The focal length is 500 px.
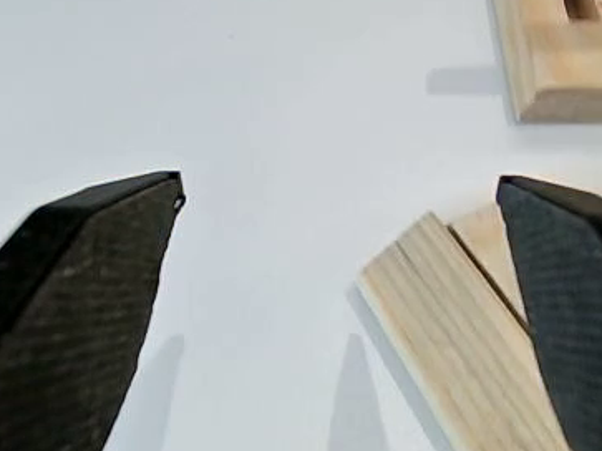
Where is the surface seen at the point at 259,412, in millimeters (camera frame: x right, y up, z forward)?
(-13, -61, 175)

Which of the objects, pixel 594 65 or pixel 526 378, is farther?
pixel 594 65

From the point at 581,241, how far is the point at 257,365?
0.134 m

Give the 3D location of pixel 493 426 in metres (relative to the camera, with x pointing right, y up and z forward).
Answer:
(0.053, -0.055, 0.141)

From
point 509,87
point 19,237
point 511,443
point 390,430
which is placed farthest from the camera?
point 509,87

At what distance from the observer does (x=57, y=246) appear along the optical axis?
0.068m

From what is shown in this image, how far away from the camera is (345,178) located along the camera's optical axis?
201mm

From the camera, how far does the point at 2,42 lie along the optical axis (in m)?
0.259

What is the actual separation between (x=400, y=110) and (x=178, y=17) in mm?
123

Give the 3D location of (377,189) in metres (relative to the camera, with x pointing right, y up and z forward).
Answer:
(0.030, 0.014, 0.197)

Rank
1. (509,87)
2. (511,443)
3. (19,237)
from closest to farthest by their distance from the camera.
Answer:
(19,237), (511,443), (509,87)

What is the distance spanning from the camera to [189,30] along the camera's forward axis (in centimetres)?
24.3

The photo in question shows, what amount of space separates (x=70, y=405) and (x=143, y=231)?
28 millimetres

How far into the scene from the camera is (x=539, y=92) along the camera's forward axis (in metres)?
0.177

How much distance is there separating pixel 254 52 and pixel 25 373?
19.7 centimetres

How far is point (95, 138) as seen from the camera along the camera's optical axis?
0.228 m

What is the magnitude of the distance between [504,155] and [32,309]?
17.8cm

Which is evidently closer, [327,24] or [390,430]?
[390,430]

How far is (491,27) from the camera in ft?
0.713

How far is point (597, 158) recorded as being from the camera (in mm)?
188

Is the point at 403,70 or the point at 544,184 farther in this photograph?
the point at 403,70

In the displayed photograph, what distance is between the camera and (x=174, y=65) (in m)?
0.237

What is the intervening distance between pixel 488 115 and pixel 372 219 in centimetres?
6.8
